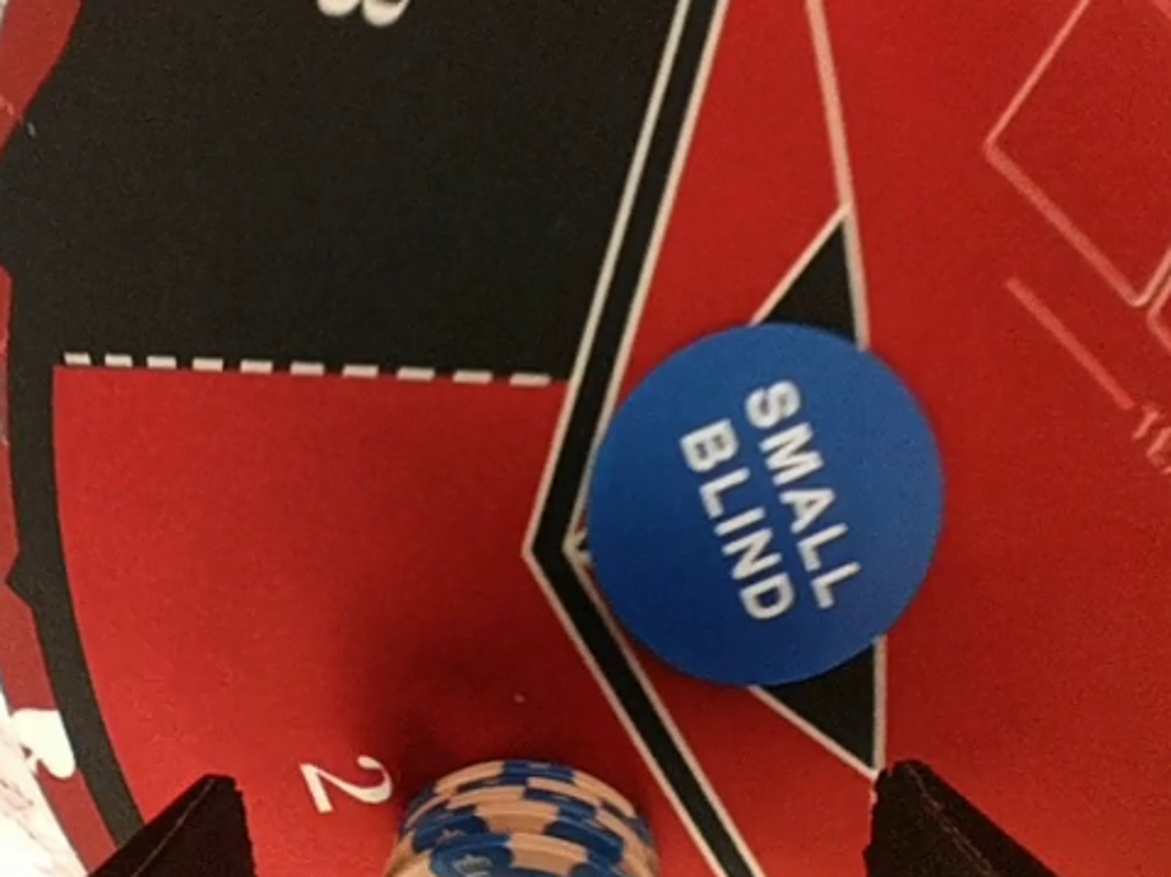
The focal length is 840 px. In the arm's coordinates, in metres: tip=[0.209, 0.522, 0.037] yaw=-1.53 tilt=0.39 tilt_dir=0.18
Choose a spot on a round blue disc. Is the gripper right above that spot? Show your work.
Round blue disc: pixel (766, 484)
Going straight down, the gripper lands at: (566, 795)
Gap right in the picture ~ 0.027 m
Gap up in the picture ~ 0.040 m
Picture right, in the arm's axes = (cos(yaw), sin(yaw)) = (cos(-1.53), sin(-1.53)) = (0.041, -0.999)
Picture up, in the arm's axes = (-sin(yaw), cos(yaw)) = (0.999, 0.041)
Move = gap right * picture right + gap up * picture up = 0.027 * (0.041, -0.999) + 0.040 * (0.999, 0.041) = (0.041, -0.025) m
Goal = tip + move = (0.209, 0.522) + (0.041, -0.025) = (0.250, 0.497) m
Distance to move = sqrt(0.041**2 + (-0.025)**2) = 0.048 m
Lined up (within 0.02 m)? 0.048 >= 0.02, so no
